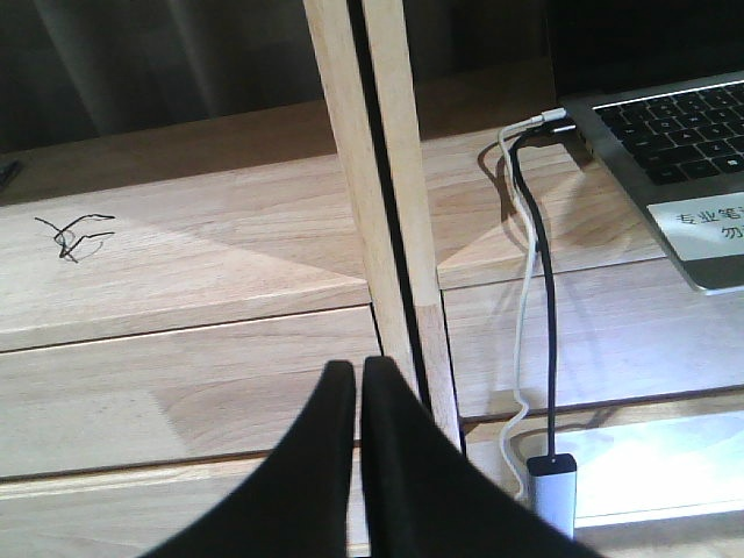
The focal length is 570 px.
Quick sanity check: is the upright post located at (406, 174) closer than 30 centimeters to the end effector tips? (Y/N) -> Y
